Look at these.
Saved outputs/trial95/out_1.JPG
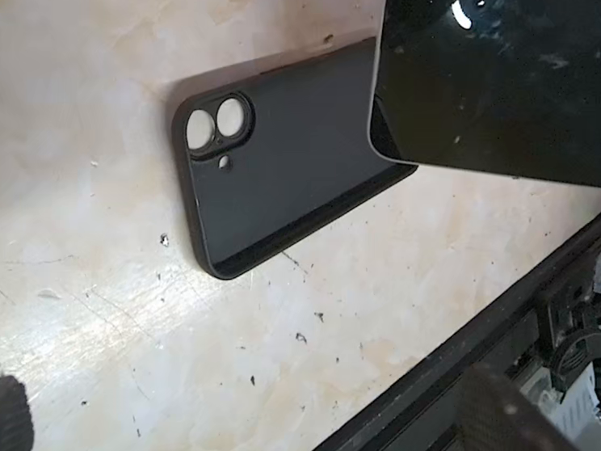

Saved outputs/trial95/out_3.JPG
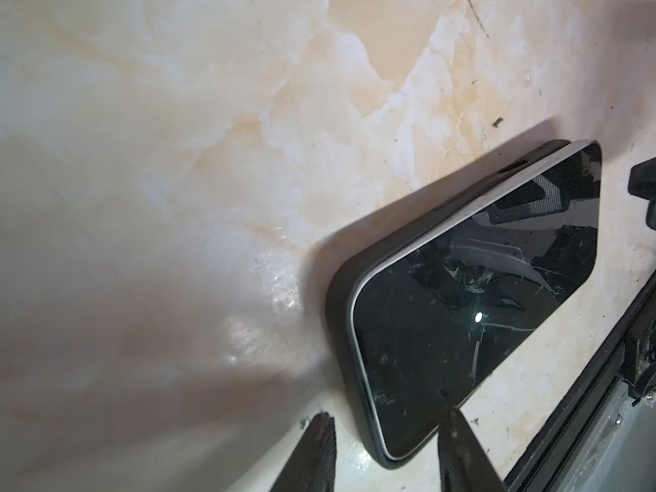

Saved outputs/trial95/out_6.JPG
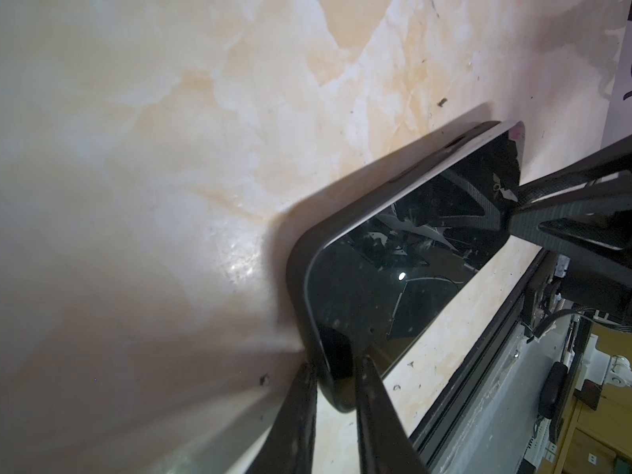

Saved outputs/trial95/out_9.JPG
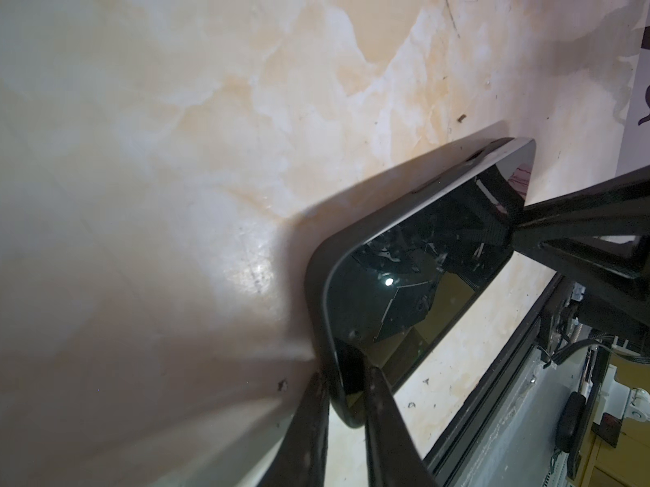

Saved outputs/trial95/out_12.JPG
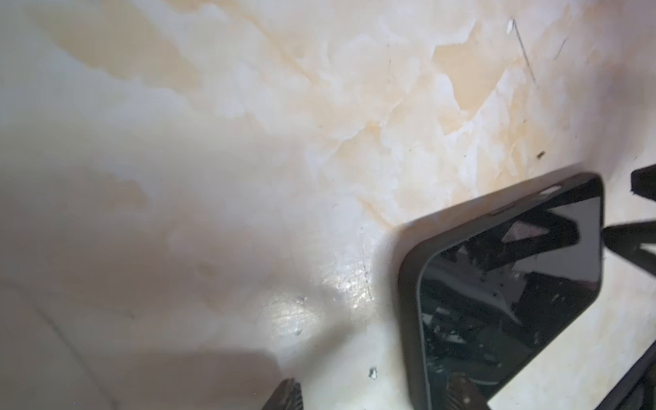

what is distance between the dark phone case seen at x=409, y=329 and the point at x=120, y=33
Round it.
My estimate is 4 inches.

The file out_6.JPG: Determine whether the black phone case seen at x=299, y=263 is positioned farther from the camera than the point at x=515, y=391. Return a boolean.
false

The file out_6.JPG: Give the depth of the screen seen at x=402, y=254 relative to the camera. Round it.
It's 4 inches away.

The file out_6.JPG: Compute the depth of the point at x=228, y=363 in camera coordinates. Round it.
About 3 inches.

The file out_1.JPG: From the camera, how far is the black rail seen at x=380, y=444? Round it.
Around 13 inches.

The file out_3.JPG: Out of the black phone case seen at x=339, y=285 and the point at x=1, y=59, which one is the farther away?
The black phone case seen at x=339, y=285 is more distant.

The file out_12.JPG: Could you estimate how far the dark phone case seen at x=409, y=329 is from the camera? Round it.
Looks like 5 inches.

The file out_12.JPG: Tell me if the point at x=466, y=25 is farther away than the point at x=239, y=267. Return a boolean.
true

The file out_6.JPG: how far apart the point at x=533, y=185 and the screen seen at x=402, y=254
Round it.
Best guess: 4 inches.

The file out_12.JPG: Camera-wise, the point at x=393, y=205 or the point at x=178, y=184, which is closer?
The point at x=178, y=184, by the look of it.

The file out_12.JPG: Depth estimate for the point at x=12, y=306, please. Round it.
I'd say 3 inches.

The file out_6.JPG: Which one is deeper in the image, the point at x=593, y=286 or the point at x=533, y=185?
The point at x=593, y=286 is further.

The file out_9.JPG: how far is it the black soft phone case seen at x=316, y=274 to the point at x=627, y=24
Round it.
The distance is about 19 inches.

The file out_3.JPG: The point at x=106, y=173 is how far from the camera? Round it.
3 inches or so.

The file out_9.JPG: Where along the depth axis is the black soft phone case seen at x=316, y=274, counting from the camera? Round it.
It's roughly 3 inches from the lens.

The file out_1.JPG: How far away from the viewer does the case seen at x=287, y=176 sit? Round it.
Roughly 10 inches.

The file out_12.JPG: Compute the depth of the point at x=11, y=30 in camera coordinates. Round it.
The point at x=11, y=30 sits about 3 inches away.

